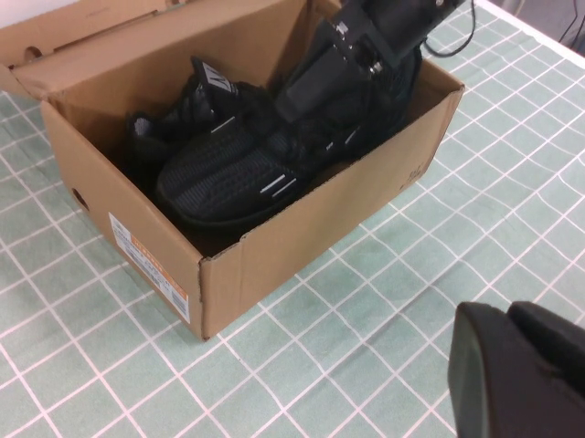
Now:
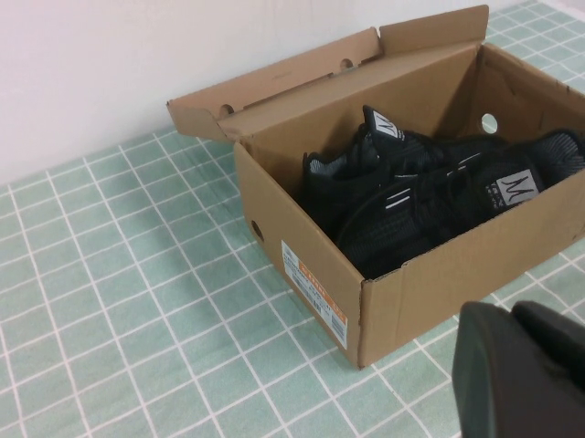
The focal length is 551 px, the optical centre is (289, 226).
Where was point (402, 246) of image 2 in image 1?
[242, 211]
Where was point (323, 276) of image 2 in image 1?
[158, 252]
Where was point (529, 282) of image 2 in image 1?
[363, 234]
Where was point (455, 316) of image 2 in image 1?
[297, 274]
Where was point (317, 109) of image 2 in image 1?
[139, 60]
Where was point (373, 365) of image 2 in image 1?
[218, 334]
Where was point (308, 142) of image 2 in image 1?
[131, 96]
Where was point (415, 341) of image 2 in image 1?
[259, 305]
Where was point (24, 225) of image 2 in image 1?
out of view
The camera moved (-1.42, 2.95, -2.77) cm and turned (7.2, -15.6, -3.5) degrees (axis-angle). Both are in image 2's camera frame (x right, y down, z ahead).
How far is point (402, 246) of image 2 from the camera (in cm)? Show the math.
In image 1: (242, 211)
Lens distortion: small
Corrected for the turn = (242, 211) rotated by (-7.2, 15.6, 3.5) degrees = (392, 283)
Parallax in y = 283 - 246 = 37 px
Pixels from centre = 283 - 226 = 57 px
Depth = (focal length * move down - pixels from centre * move ahead) / parallax = (551 * 2.95 - 57 * (-2.77)) / 37 = (1625.45 - (-157.89)) / 37 = 1783.34 / 37 = 48.2 cm
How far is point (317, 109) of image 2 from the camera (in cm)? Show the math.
In image 1: (139, 60)
Lens distortion: small
Corrected for the turn = (139, 60) rotated by (-7.2, 15.6, 3.5) degrees = (302, 134)
Parallax in y = 134 - 109 = 25 px
Pixels from centre = 134 - 226 = -92 px
Depth = (focal length * move down - pixels from centre * move ahead) / parallax = (551 * 2.95 - (-92) * (-2.77)) / 25 = (1625.45 - 254.84) / 25 = 1370.61 / 25 = 54.8 cm
